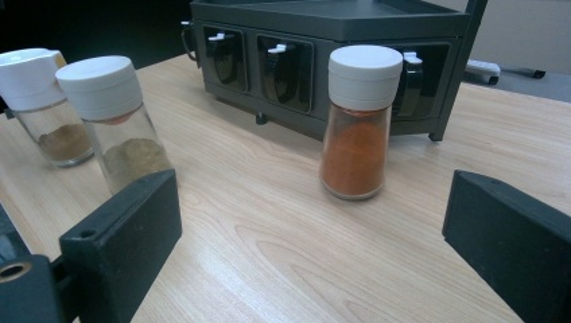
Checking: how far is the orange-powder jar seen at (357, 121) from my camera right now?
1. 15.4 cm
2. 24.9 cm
2. 24.9 cm
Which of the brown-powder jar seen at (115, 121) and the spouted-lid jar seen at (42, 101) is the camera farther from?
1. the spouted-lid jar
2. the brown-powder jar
1. the spouted-lid jar
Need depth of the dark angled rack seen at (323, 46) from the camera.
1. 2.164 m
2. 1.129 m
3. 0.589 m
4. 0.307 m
4. 0.307 m
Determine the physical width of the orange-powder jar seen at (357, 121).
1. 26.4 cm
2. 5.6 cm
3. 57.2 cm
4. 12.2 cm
2. 5.6 cm
